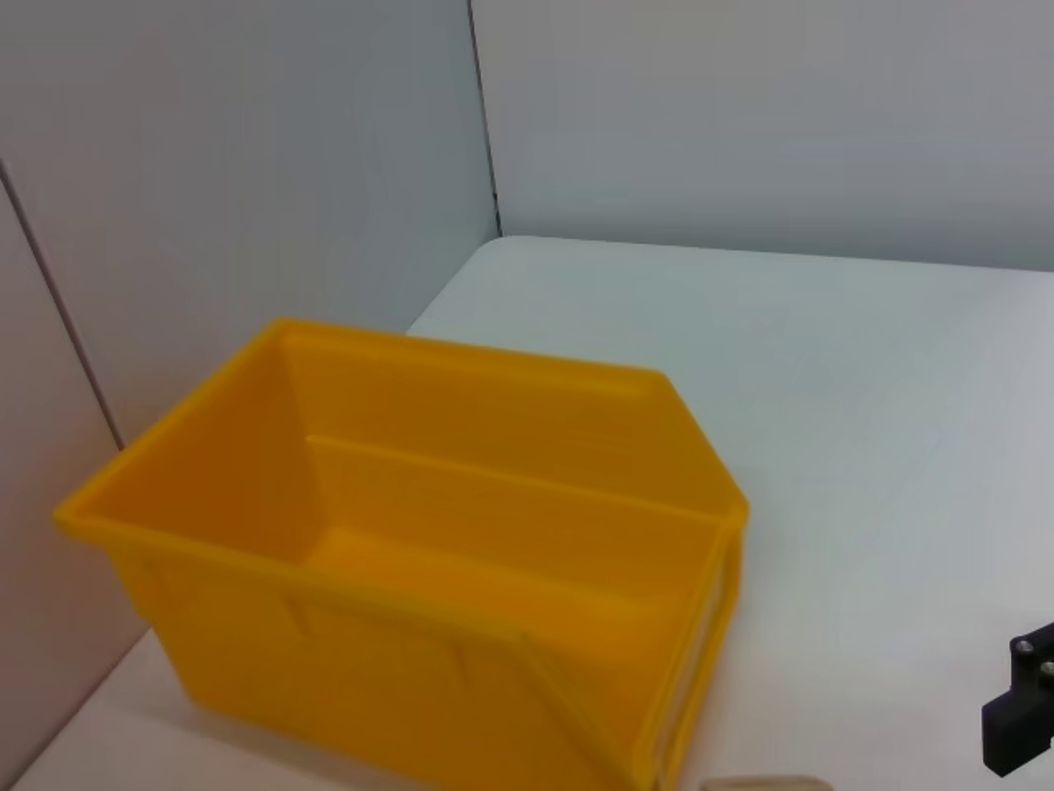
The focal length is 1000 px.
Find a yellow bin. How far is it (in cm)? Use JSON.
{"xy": [440, 561], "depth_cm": 48.1}
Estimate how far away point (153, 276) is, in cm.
44.8
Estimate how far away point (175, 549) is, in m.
0.336
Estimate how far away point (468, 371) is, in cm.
41.1
